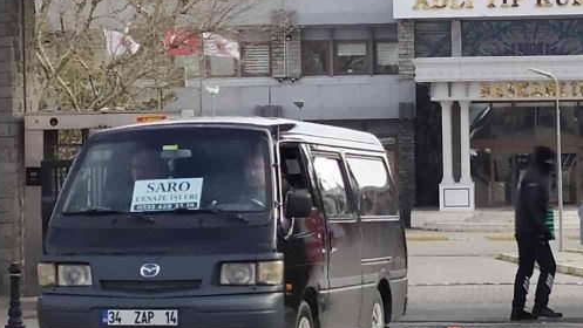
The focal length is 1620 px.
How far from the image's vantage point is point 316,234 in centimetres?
1292

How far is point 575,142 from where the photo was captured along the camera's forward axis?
61.3 m

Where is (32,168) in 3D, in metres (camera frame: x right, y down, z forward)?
(-3.55, 0.06, 22.14)

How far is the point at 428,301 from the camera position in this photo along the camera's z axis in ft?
74.7

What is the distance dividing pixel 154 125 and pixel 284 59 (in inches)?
2023

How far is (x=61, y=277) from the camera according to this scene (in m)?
12.3

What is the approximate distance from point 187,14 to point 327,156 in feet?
80.6

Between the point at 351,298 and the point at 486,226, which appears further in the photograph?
the point at 486,226

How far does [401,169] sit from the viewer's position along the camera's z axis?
2497 inches

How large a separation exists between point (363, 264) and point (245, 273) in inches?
97.5

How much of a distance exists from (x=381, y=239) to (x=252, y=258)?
3190 mm

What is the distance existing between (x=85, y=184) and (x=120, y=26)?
92.7ft

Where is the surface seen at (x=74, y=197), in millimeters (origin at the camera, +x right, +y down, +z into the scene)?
(-1704, 262, 12692)

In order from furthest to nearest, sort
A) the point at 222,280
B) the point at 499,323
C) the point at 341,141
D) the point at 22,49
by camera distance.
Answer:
1. the point at 22,49
2. the point at 499,323
3. the point at 341,141
4. the point at 222,280

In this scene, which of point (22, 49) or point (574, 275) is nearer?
point (22, 49)

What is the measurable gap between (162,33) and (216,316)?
25.3 metres

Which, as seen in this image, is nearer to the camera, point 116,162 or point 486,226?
point 116,162

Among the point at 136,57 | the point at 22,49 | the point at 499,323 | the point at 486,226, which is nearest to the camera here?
the point at 499,323

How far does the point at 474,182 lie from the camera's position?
62891 mm

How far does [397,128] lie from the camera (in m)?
63.4

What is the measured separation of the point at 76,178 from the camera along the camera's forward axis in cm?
1285

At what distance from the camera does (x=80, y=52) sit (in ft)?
122

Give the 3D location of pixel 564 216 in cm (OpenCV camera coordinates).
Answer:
(943, 180, 5603)
